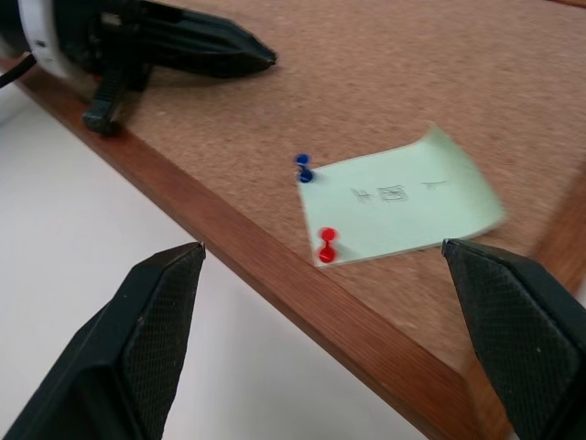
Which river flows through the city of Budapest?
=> The Danube flows through Budapest.
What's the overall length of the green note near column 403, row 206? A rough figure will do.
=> about 8 cm
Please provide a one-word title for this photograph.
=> Pinned
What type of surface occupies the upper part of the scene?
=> A wood-framed corkboard
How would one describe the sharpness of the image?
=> Slightly soft and blurry
